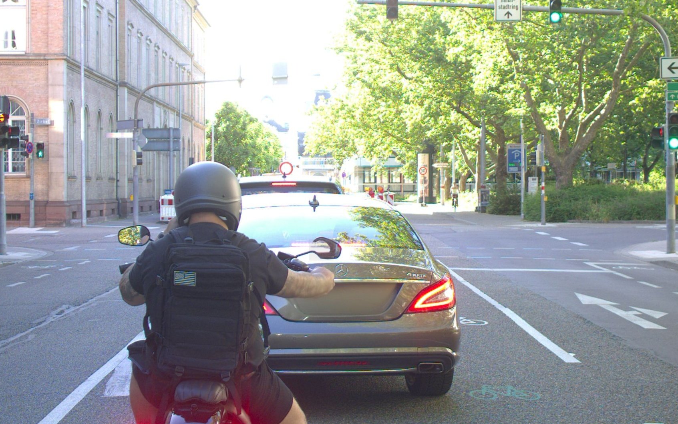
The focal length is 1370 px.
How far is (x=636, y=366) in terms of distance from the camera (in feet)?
38.3

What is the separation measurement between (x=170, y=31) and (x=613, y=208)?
1126 inches

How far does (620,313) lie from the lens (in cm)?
1669

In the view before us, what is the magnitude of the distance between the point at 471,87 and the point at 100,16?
22.7m

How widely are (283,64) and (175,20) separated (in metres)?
25.2

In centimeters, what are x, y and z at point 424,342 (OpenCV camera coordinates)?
(54, 81, 862)

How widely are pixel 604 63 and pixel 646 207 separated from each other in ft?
21.7

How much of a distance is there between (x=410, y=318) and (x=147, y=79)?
56467 millimetres

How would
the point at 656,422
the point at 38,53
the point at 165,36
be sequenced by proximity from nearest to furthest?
the point at 656,422, the point at 38,53, the point at 165,36

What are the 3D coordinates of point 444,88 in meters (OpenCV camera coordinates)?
(5.78, -6.72, 74.96)

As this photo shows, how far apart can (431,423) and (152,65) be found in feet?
194

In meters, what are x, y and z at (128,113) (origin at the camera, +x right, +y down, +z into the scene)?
(-9.26, -4.31, 60.42)

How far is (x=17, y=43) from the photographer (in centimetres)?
4892

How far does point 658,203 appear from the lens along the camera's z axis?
52221mm

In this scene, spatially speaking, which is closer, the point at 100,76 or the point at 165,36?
the point at 100,76

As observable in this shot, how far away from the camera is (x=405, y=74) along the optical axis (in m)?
76.9

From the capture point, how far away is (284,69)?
51.8 m

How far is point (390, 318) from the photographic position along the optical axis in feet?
28.1

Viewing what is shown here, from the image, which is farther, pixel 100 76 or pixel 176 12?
pixel 176 12

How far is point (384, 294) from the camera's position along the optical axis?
8.72m

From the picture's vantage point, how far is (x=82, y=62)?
49.4 metres

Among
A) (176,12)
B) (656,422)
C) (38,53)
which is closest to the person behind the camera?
(656,422)
